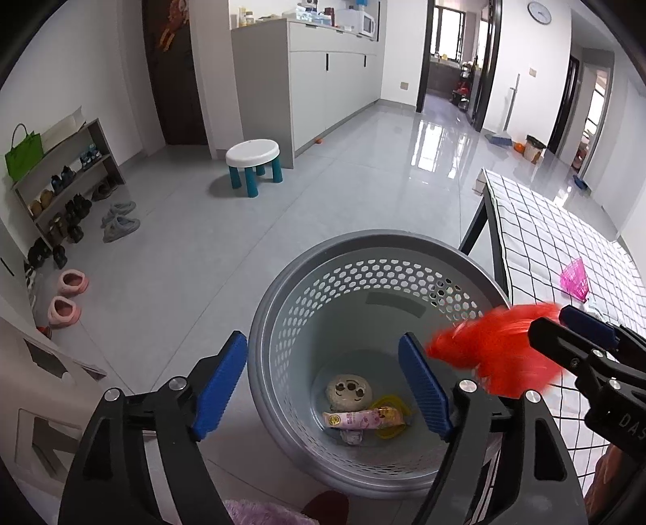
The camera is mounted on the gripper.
In terms of distance to the camera, which is greater: pixel (258, 386) or pixel (434, 245)?
Pixel (434, 245) is further.
Checking: how far is pixel (453, 120) from my camera right now?
About 2332 millimetres.
What's the depth to pixel (447, 311)?
That's 293 millimetres.
Order pixel (464, 225) and pixel (425, 389) by distance to the camera: which is closest?
Pixel (425, 389) is nearer the lens.
the camera and pixel (232, 367) more than 200 millimetres apart?
no
How far would I have to move to get from pixel (464, 225) to pixel (447, 311) in a straight line?
It's about 937 millimetres.
